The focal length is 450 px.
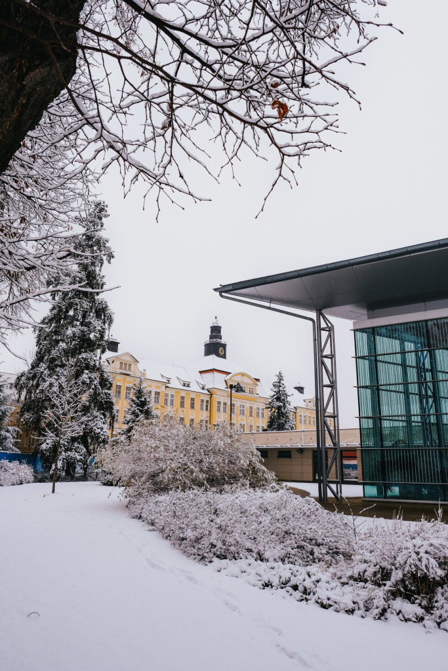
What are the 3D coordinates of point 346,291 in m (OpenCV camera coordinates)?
(4.29, -1.55, 15.87)

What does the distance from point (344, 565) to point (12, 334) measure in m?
6.27

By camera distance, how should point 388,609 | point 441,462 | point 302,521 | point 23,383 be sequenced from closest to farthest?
point 388,609 → point 302,521 → point 441,462 → point 23,383

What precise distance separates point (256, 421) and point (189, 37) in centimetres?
6450

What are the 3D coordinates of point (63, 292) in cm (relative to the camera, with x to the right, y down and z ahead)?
(-866, -232, 2453)

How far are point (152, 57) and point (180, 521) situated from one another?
776cm

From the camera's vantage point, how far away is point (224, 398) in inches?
2488

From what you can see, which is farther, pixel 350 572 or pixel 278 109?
pixel 350 572

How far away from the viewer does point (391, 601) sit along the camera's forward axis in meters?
5.20

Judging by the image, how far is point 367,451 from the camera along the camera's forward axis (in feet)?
51.3

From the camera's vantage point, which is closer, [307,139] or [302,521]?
[307,139]

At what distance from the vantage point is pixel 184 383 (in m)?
60.8

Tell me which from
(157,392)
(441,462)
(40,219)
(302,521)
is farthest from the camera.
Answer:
(157,392)

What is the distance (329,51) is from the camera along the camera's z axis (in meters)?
4.05

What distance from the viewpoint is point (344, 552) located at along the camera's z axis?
687cm

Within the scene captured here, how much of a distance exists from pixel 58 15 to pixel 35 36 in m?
0.43

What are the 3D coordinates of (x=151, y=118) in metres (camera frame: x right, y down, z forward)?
(-0.52, -1.57, 3.27)

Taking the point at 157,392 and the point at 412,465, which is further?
the point at 157,392

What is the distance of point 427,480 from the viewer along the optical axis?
1416 cm

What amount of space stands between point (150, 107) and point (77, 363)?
2410cm

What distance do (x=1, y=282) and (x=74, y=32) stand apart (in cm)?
546

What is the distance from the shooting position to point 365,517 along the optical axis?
39.7 feet

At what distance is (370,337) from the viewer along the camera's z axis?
54.3 ft
